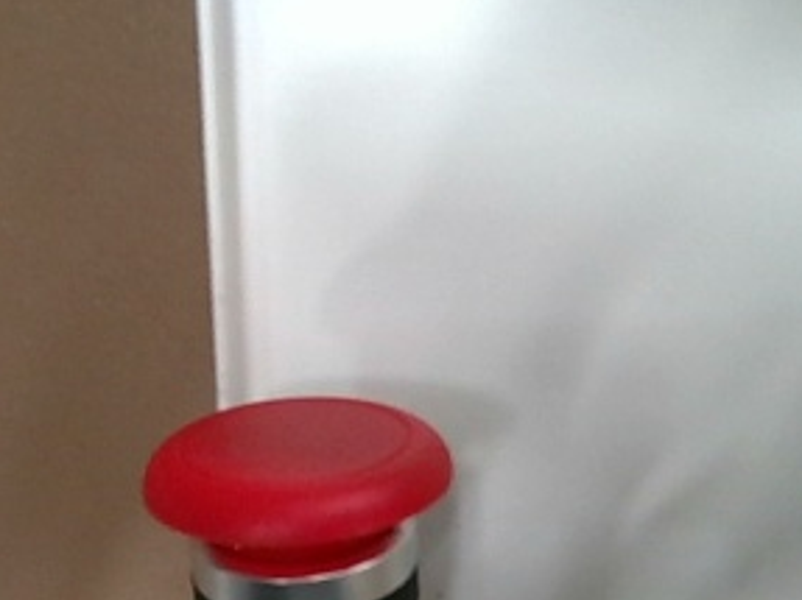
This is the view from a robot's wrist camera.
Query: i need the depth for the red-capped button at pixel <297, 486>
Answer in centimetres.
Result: 13.8 cm
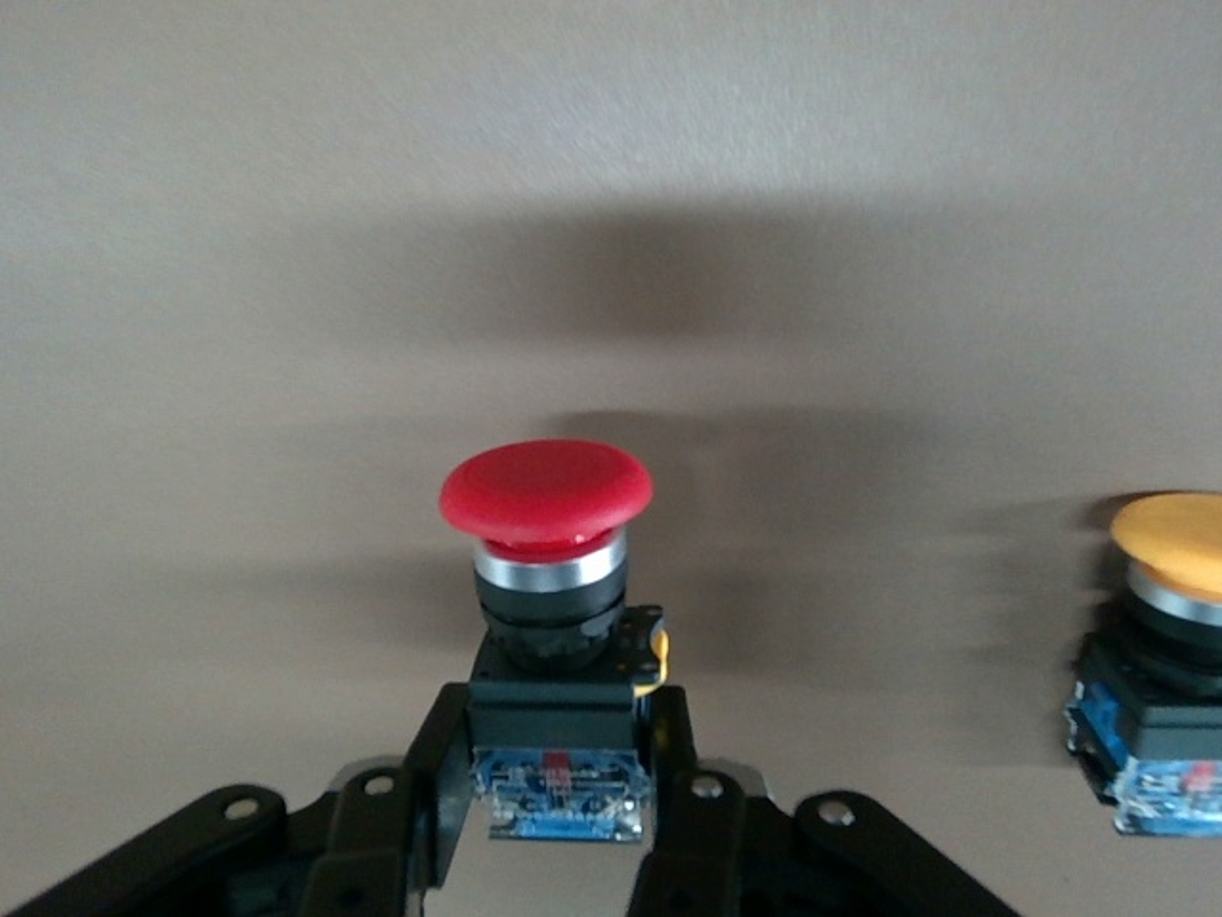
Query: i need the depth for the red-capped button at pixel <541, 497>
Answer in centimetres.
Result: 13.9 cm
